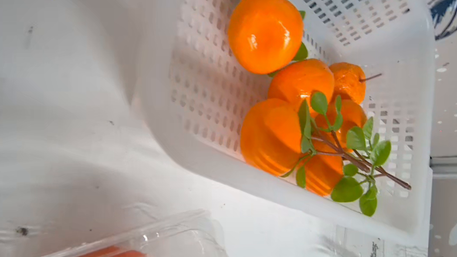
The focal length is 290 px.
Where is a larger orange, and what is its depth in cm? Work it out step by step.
Position in the image: (265, 32)
Opposite edges: (231, 14), (296, 52)
Size in the image = sqrt((296 - 231)^2 + (52 - 14)^2) = 75 px
True size ≈ 6.2 cm
Depth = focal length * true size / size in the image = 290 * 6.2 / 75 = 24.0 cm
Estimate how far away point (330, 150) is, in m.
0.280
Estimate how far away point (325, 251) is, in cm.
39.1
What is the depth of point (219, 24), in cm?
27.2
